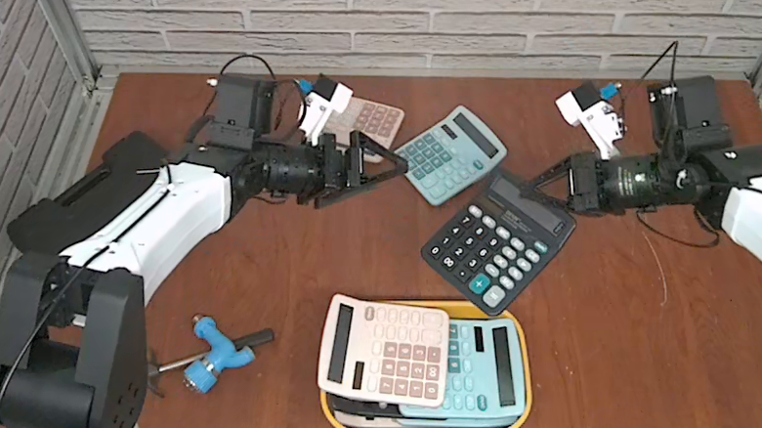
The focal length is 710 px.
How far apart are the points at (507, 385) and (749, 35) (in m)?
0.77
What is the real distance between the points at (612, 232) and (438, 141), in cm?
29.3
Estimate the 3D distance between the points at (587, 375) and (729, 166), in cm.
39.7
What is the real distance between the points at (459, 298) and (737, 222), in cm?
29.8
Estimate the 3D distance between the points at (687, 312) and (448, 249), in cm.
38.3
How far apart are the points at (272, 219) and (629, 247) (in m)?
0.52
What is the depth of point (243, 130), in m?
0.73
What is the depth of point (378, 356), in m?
0.82
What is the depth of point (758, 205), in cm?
58.0
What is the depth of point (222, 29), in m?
1.21
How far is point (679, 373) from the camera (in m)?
0.91
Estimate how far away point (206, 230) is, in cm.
63.3
